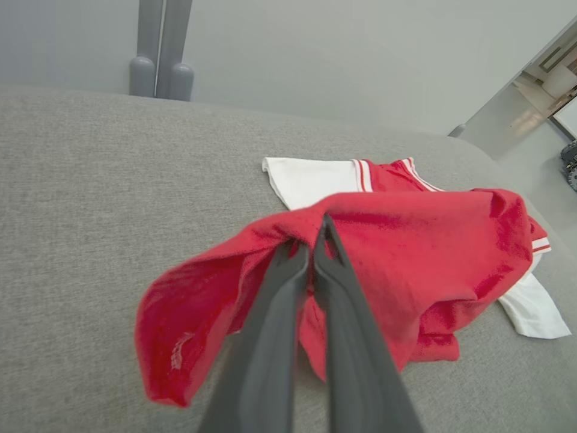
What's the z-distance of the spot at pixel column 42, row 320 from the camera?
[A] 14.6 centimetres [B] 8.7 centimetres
[A]
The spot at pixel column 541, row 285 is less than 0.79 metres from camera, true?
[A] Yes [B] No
[A]
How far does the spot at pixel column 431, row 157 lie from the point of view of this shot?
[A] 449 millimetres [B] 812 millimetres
[A]
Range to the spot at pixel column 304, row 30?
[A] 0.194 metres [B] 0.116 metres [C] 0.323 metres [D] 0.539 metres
[D]
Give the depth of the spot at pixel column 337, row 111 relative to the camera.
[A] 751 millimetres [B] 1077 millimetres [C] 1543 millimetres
[A]
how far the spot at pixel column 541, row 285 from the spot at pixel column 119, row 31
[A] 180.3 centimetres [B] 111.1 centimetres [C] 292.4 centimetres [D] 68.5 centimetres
[D]
